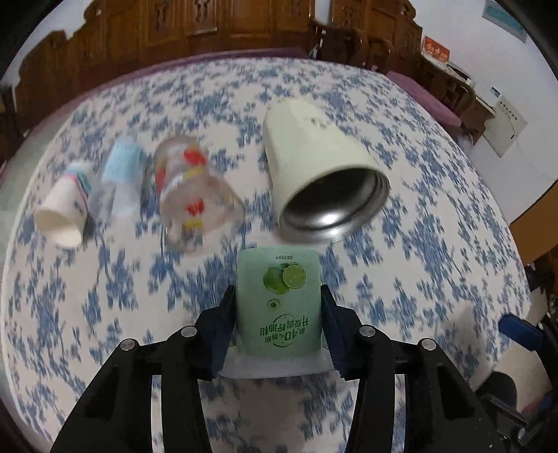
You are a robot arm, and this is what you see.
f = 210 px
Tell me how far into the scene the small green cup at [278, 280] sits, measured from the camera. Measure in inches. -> 3.8
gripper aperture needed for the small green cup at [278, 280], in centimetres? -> 4.1
